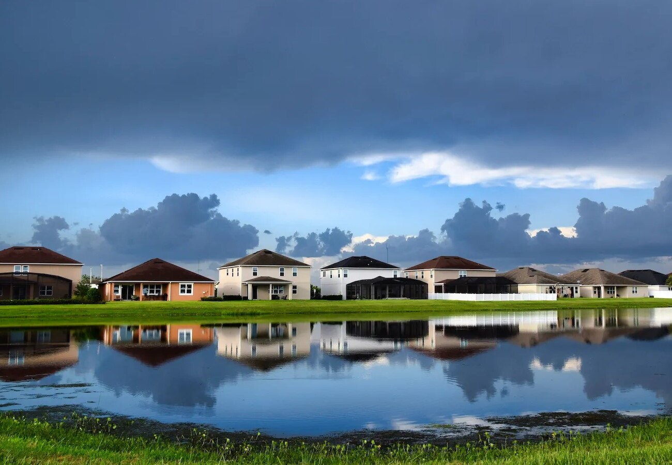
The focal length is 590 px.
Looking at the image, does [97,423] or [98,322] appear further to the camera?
[98,322]

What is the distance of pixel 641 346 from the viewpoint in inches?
1208

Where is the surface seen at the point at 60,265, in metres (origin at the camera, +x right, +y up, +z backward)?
(-35.61, -4.31, -76.06)

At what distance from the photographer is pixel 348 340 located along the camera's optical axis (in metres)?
33.3

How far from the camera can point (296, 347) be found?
96.5 ft

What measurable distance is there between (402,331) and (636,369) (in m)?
18.2

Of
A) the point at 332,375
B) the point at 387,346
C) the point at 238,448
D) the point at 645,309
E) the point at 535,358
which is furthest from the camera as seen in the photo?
the point at 645,309

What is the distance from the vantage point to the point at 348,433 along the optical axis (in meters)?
13.2

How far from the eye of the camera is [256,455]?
35.6ft

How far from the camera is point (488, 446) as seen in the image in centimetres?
1177

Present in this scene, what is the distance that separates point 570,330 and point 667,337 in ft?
19.3

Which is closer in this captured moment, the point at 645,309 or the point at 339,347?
the point at 339,347

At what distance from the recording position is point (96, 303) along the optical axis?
2414 inches

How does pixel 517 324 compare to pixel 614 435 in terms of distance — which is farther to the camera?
pixel 517 324

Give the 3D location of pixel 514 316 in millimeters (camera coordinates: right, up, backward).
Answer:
(17085, -8109, -56406)

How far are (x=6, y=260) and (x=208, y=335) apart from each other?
50.5 m

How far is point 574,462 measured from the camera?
29.5 feet

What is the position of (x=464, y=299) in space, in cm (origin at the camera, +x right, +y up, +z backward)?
(1730, -905, -7888)

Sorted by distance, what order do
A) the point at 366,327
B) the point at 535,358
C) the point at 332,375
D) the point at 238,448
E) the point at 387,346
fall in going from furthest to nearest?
the point at 366,327
the point at 387,346
the point at 535,358
the point at 332,375
the point at 238,448

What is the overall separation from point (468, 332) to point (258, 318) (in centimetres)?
2086

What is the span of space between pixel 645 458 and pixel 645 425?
483 cm

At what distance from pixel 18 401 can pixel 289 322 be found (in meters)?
31.3

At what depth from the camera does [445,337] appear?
34719 millimetres
